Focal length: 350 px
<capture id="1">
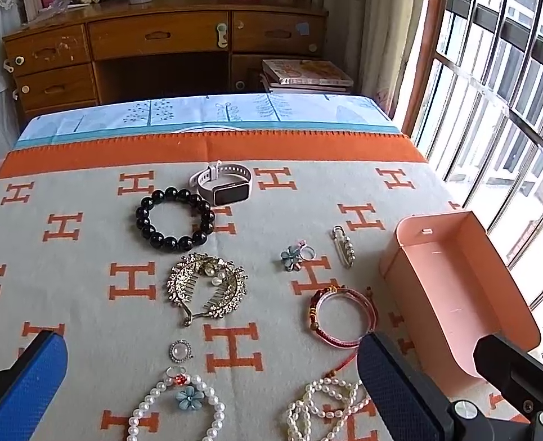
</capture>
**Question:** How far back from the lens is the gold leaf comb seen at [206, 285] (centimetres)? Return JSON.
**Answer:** {"estimate_cm": 31.3}

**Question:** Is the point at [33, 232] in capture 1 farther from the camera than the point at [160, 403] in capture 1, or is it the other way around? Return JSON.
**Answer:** {"estimate": "point at [33, 232] in capture 1"}

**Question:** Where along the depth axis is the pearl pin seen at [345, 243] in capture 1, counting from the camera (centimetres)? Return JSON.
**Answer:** {"estimate_cm": 36.2}

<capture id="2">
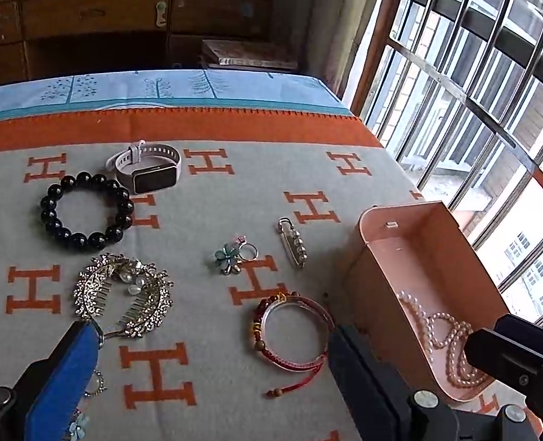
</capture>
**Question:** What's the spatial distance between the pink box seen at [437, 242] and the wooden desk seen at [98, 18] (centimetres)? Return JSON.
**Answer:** {"estimate_cm": 110.5}

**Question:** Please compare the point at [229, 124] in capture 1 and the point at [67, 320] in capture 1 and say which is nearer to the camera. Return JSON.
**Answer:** {"estimate": "point at [67, 320] in capture 1"}

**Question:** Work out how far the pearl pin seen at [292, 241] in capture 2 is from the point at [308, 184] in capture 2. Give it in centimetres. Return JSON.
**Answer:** {"estimate_cm": 8.7}

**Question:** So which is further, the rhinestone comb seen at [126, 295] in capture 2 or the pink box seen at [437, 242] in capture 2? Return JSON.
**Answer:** {"estimate": "pink box"}

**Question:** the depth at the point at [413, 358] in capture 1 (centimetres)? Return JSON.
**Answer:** {"estimate_cm": 28.0}

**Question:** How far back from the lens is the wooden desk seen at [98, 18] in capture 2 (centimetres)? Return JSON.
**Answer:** {"estimate_cm": 86.5}

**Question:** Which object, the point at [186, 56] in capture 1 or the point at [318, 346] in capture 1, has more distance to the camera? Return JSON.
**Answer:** {"estimate": "point at [186, 56] in capture 1"}

